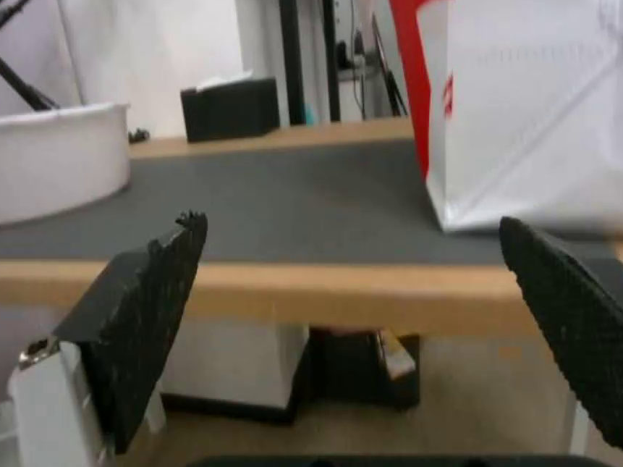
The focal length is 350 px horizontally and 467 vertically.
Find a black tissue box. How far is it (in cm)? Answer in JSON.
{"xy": [236, 110], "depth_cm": 79.6}
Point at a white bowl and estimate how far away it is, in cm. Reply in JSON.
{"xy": [48, 162], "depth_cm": 40.9}
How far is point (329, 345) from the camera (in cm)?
133.7
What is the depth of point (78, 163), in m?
0.43
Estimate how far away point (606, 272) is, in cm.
8.7
